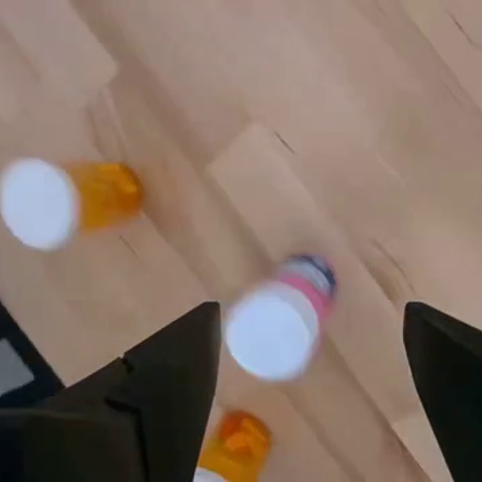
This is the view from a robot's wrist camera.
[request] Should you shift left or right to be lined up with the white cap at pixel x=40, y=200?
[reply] Going by the photo, left.
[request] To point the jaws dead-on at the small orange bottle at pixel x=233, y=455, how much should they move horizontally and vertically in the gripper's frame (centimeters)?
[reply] Go 3.6 centimeters to the left and 15.1 centimeters down.
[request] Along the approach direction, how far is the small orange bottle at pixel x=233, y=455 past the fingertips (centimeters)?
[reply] That'd be 10.0 centimeters.
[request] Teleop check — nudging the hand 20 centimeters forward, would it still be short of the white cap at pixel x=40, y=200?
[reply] no
